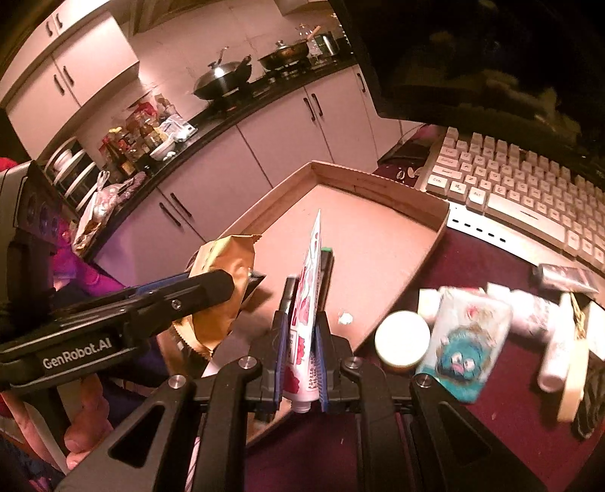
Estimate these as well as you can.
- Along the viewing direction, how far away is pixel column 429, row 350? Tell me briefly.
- Pixel column 429, row 350 sits 0.130m from the camera.
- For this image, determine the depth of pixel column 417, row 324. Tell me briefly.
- The range from the camera to pixel column 417, row 324 is 0.143m.
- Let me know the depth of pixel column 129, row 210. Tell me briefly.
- Pixel column 129, row 210 is at a depth of 0.659m.
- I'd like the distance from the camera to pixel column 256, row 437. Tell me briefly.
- Pixel column 256, row 437 lies at roughly 0.126m from the camera.
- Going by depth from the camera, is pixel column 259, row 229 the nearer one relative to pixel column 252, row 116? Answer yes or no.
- yes
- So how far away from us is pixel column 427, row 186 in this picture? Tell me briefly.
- The distance from the camera to pixel column 427, row 186 is 0.229m.
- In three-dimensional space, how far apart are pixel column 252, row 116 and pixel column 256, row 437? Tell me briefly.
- The distance separating pixel column 252, row 116 and pixel column 256, row 437 is roughly 0.969m.
